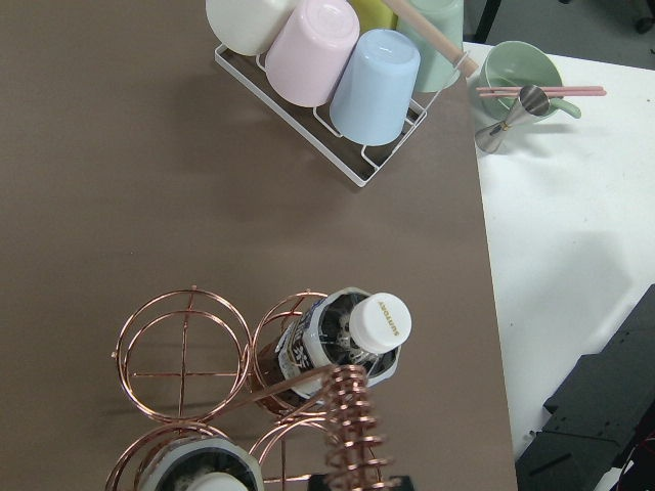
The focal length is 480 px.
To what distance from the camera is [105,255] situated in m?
0.46

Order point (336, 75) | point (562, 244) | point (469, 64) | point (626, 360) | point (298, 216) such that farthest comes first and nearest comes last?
point (562, 244) → point (626, 360) → point (298, 216) → point (336, 75) → point (469, 64)

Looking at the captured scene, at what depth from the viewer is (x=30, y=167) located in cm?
46.7

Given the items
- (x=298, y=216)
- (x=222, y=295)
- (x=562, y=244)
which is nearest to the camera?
(x=222, y=295)

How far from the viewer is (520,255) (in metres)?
0.69

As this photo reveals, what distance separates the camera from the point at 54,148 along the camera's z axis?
477mm

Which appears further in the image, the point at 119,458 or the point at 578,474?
the point at 578,474

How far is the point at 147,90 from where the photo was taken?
51.7cm

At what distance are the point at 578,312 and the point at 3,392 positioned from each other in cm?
70.3

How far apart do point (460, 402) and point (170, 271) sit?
1.080 feet

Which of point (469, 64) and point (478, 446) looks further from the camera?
point (478, 446)

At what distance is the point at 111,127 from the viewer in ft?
1.63

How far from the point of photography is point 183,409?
44.2 cm

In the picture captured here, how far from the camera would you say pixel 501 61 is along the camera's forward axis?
721 mm

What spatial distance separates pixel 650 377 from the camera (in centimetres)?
52.3

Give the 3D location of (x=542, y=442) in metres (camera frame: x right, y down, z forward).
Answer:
(0.257, 0.233, 0.569)

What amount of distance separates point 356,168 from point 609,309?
17.83 inches

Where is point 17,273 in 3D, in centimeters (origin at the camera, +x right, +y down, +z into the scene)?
(-28.7, 2.3, 43.9)

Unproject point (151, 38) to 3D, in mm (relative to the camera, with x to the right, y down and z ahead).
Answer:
(-198, -237, 535)

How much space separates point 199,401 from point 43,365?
0.462 ft

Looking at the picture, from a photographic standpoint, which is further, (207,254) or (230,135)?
(230,135)

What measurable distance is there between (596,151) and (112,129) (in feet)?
2.37

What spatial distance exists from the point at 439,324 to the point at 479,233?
124mm
